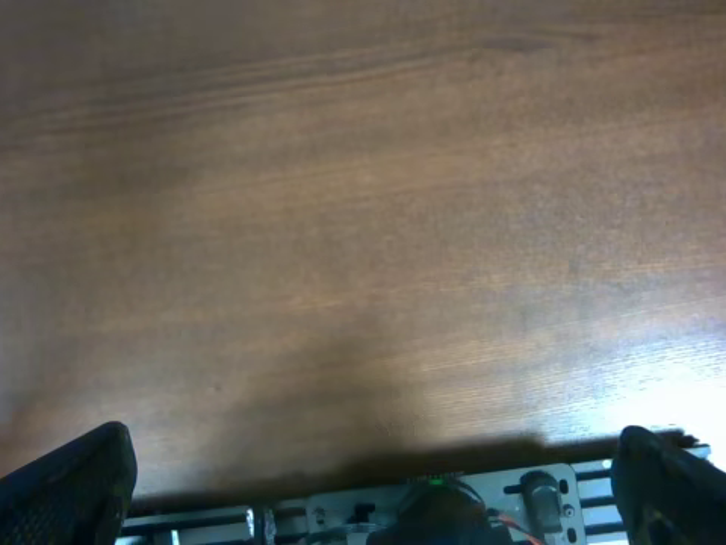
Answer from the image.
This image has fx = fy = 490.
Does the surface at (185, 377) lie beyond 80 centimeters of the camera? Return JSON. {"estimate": false}
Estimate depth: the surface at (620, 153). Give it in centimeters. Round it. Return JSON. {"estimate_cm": 38}
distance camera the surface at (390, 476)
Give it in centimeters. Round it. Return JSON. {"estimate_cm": 39}
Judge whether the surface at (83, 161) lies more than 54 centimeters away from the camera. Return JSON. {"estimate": false}
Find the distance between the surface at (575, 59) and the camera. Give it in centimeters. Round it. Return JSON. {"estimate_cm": 39}
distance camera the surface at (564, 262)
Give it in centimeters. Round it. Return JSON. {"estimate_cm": 38}
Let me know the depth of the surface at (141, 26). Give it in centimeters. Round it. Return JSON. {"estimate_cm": 43}
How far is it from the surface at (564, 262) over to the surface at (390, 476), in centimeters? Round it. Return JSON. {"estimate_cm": 22}
